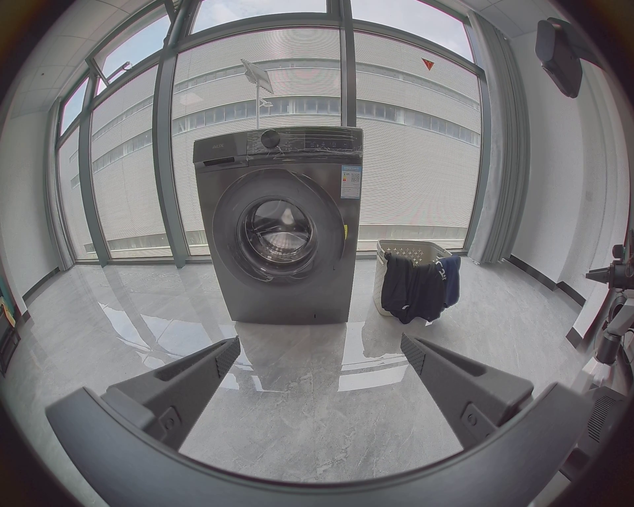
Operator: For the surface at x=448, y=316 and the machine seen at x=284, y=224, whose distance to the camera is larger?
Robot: The surface at x=448, y=316
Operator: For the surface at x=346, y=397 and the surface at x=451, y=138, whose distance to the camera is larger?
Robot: The surface at x=451, y=138
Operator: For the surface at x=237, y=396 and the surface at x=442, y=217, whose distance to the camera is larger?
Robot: The surface at x=442, y=217
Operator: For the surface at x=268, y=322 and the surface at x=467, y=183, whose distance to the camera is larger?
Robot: The surface at x=467, y=183
